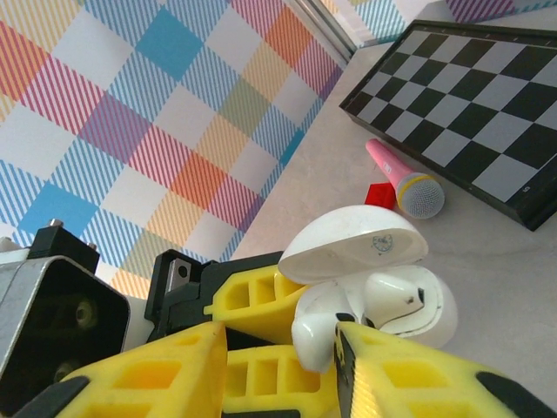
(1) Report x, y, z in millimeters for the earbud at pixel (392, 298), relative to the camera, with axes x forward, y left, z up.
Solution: (92, -32, -24)
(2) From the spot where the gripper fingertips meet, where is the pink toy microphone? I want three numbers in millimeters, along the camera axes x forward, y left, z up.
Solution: (294, -165, 51)
